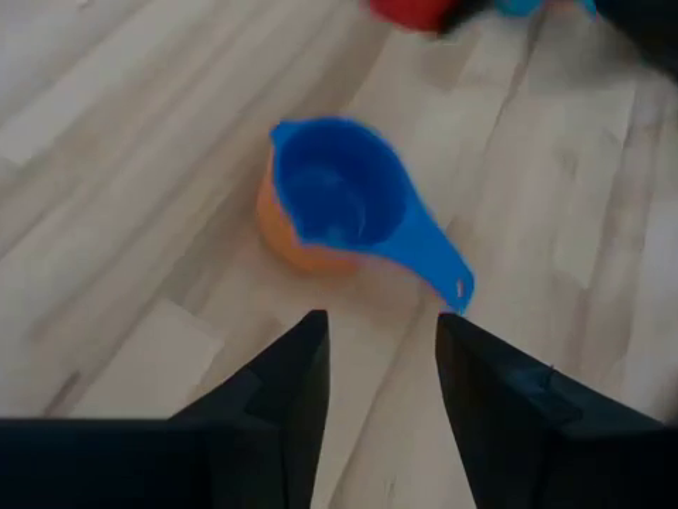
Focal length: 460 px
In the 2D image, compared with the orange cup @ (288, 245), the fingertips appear lower.
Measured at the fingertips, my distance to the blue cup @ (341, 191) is 17.8 cm.
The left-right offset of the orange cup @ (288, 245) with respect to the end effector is 4.6 cm left.
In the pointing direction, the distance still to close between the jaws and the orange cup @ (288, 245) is 15.3 cm.
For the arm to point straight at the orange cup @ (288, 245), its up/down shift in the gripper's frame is 2.7 cm down.
